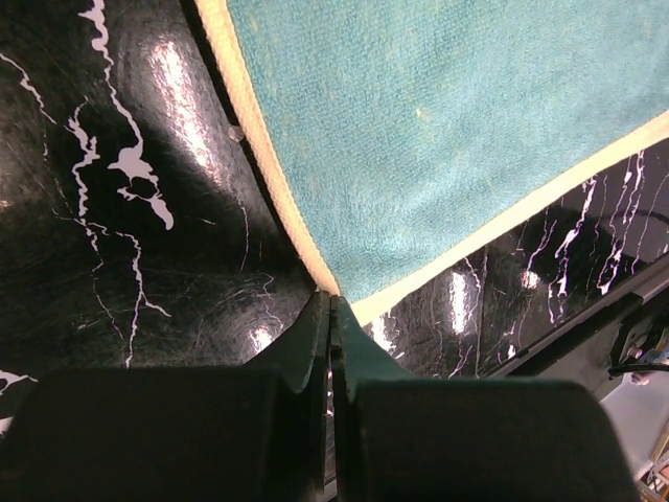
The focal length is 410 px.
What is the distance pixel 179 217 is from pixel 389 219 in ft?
0.251

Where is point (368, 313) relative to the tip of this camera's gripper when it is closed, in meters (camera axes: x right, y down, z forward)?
(0.016, 0.005, 0.023)

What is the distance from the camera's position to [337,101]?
0.430 ft

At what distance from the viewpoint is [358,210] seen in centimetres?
15.1

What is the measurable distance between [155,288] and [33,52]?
0.070 metres

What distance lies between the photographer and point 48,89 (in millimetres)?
97

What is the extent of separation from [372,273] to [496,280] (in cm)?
10.1

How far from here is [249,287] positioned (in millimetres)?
149

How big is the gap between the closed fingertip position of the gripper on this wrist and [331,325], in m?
0.036

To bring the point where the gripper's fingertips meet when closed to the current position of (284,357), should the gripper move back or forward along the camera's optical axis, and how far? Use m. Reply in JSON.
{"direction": "back", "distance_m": 0.062}

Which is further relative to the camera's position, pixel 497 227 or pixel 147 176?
pixel 497 227

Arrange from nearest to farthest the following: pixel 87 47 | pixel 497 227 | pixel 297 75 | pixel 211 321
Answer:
pixel 87 47
pixel 297 75
pixel 211 321
pixel 497 227

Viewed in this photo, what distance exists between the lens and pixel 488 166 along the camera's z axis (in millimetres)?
175

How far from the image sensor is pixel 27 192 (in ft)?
0.338

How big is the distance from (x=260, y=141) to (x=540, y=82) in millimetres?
125

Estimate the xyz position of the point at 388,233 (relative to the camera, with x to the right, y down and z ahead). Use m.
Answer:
(0.021, -0.008, 0.161)

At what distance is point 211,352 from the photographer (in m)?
0.152

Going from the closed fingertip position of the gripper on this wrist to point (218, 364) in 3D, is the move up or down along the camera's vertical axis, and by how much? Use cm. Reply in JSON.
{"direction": "down", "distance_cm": 2.3}

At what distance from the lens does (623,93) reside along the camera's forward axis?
0.197m

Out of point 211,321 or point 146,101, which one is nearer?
point 146,101

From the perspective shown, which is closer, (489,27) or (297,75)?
(297,75)

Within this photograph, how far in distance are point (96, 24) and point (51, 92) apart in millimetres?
20

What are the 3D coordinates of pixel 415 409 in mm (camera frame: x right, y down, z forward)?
(6, 12, 32)

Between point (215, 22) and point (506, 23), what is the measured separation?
10.9cm

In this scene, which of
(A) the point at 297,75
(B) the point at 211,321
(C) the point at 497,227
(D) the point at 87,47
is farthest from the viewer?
(C) the point at 497,227

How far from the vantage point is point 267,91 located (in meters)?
0.120

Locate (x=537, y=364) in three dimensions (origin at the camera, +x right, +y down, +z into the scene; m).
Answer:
(0.154, 0.084, 0.309)
